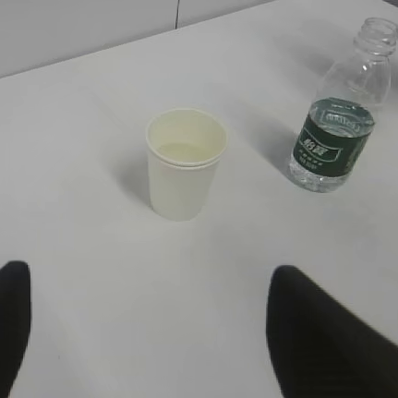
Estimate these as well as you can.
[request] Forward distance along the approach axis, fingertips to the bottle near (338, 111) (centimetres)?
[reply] 30.3 centimetres
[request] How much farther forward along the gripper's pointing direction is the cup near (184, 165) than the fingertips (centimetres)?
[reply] 24.6 centimetres
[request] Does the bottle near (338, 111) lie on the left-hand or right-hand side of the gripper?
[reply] Right
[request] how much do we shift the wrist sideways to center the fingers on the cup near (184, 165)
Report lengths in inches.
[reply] Right by 1.1 inches
